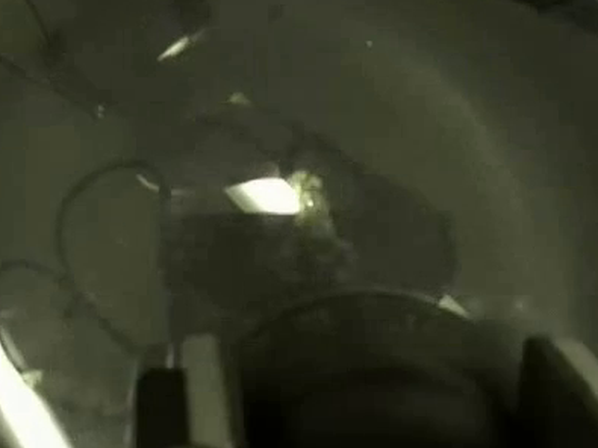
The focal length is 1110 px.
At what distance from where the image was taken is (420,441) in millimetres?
155

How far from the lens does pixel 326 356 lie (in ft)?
0.536

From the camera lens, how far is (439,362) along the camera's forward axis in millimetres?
163

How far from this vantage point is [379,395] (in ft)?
0.515

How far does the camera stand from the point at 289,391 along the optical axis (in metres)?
0.160

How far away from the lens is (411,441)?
15.5cm

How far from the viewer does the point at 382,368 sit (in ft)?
0.528

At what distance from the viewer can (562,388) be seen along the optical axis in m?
0.158

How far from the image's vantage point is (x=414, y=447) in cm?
15.5
